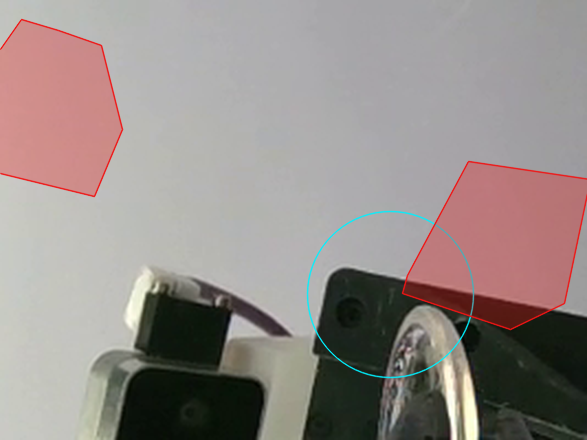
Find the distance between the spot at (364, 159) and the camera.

About 25.7 in

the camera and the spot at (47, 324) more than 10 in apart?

Yes

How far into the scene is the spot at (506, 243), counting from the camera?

About 25.7 in

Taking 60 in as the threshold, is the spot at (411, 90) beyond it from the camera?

No

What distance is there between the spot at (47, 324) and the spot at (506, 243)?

About 12.9 in

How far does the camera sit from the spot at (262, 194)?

About 26.2 in

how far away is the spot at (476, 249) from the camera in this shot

About 25.9 in

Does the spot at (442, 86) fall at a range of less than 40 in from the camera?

Yes

